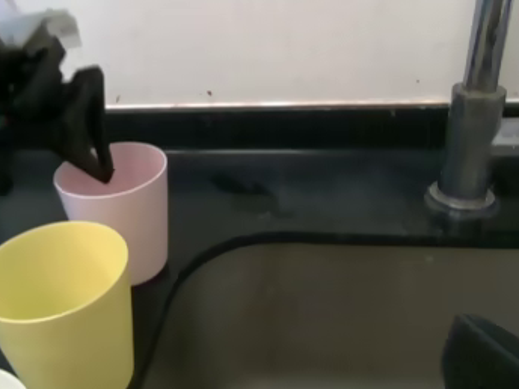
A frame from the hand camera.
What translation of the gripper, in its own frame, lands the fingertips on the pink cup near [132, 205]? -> 4.9 centimetres to the left, 9.7 centimetres down and 18.5 centimetres forward
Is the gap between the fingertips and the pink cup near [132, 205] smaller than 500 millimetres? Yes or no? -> Yes
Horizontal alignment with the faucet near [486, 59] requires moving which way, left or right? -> Right
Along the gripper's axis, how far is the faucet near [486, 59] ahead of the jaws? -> 26.6 centimetres
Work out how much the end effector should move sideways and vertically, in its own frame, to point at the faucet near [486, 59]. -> 19.0 centimetres to the right and 2.6 centimetres down
